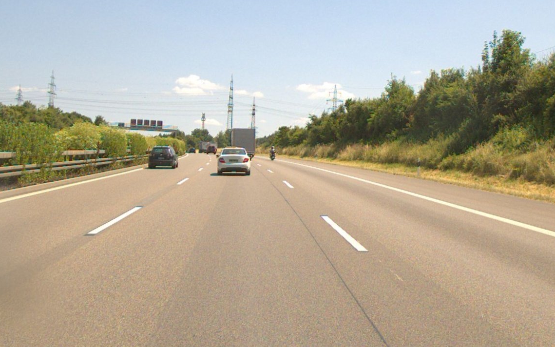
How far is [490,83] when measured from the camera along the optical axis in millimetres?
50507

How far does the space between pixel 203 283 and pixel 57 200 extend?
14.1 meters

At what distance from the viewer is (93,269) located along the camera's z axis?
9778mm

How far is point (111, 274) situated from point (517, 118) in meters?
41.0

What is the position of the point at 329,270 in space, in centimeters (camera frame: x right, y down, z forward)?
(66, 116, 996)

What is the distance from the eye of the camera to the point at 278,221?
53.4 feet

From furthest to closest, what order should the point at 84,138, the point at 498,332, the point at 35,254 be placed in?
the point at 84,138
the point at 35,254
the point at 498,332

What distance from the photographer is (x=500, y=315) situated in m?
7.37

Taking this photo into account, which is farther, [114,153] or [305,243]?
[114,153]

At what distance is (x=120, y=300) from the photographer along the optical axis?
7793mm

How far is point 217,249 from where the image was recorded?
11768 mm

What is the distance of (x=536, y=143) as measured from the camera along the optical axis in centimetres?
3885

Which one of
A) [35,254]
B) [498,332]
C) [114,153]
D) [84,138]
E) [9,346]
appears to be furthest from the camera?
[114,153]

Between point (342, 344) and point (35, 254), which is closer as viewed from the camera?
point (342, 344)

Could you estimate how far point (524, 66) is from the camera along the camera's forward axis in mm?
48287

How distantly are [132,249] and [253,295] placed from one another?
4.16m

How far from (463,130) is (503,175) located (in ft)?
52.8

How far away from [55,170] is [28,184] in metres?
4.33

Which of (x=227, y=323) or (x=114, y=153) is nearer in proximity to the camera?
(x=227, y=323)

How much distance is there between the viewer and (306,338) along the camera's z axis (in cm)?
632

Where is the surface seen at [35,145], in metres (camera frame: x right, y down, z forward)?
(-8.46, -0.93, 27.57)

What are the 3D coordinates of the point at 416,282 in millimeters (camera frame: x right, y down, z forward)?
(1600, 1192, 9086)

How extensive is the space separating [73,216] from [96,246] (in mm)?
5519
